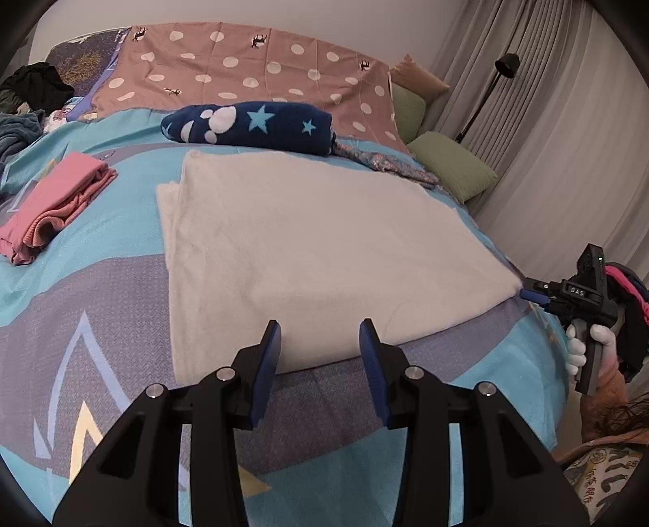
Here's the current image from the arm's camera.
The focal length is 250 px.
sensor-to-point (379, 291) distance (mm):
210
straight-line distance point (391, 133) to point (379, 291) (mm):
1180
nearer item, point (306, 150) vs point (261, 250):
point (261, 250)
